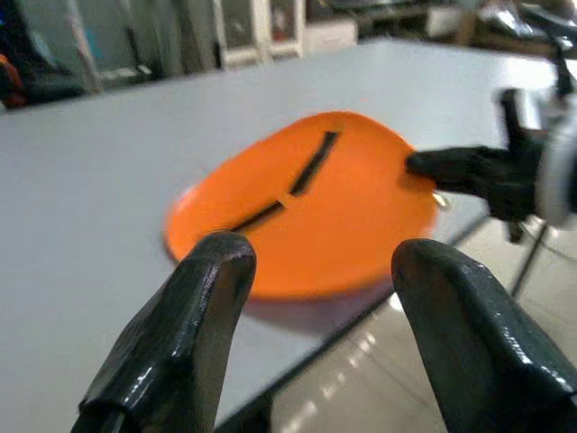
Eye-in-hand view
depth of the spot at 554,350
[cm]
Looks like 5.8 centimetres.

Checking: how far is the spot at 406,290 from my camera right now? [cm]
Looks like 9.7 centimetres.

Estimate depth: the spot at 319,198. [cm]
Looks like 31.1 centimetres.

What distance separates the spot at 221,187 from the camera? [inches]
Roughly 14.2 inches.

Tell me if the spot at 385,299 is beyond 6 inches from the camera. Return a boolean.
true

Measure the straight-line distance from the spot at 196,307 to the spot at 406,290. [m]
Straight line: 0.057 metres.

